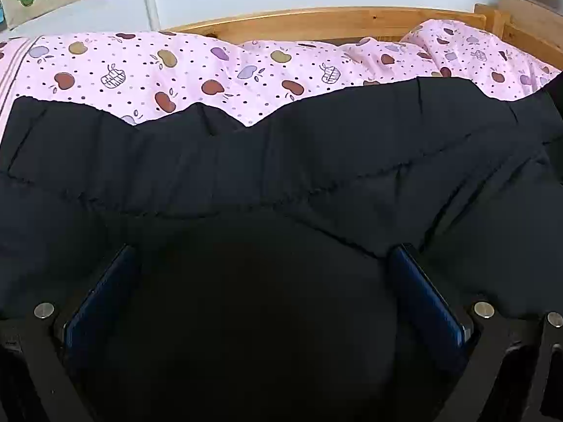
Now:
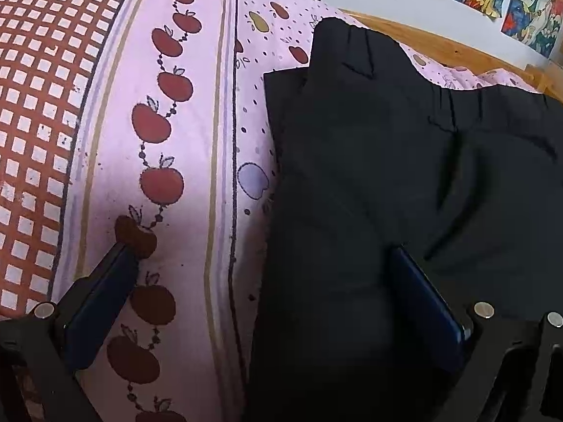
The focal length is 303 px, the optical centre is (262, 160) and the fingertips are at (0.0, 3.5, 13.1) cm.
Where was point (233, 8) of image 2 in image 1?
out of view
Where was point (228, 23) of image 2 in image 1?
out of view
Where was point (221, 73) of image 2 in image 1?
out of view
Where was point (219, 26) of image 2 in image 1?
out of view
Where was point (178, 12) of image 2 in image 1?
out of view
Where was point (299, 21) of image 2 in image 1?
[87, 82]
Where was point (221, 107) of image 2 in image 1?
out of view
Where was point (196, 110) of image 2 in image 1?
out of view
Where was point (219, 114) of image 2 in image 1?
out of view
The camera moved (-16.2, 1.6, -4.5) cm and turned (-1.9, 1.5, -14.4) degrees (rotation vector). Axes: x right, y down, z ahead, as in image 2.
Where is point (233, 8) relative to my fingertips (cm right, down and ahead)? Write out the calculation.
In image 1: out of view, so can't triangulate
Estimated depth ≈ 19.7 cm
Right of the camera ≈ -2.1 cm
Down from the camera ≈ -10.9 cm
Offset = (right, down, depth) - fingertips = (-2.1, -10.9, 19.7) - (0.0, 3.5, 13.1) = (-2.1, -14.4, 6.6) cm
Is that point where the fingertips would close? no
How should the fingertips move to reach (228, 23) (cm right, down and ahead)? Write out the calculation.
In image 1: out of view, so can't triangulate
Estimated depth ≈ 18.3 cm
Right of the camera ≈ -2.3 cm
Down from the camera ≈ -9.0 cm
Offset = (right, down, depth) - fingertips = (-2.3, -9.0, 18.3) - (0.0, 3.5, 13.1) = (-2.3, -12.5, 5.2) cm
Is that point where the fingertips would close? no
